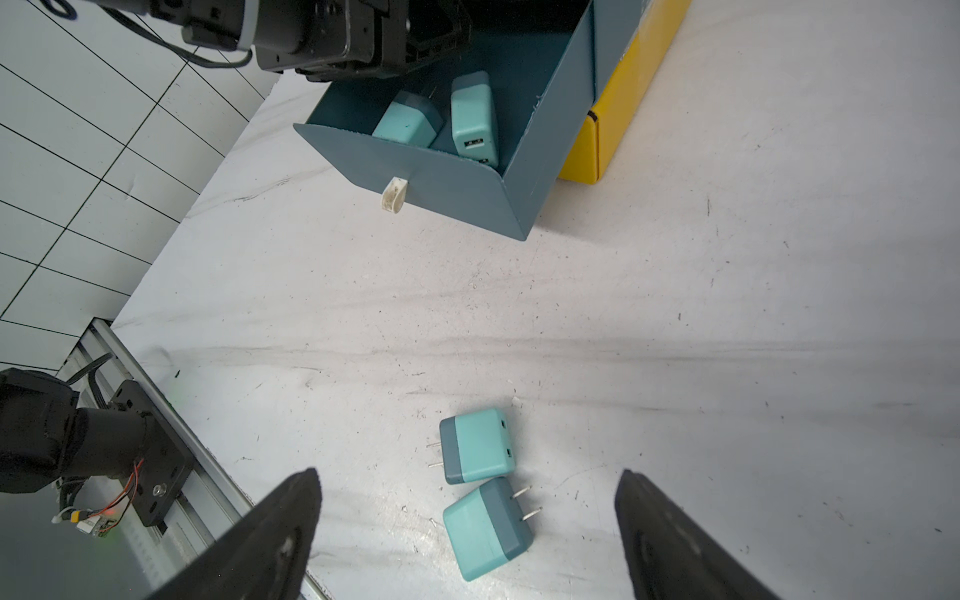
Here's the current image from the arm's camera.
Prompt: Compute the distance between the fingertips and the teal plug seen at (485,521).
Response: about 0.141 meters

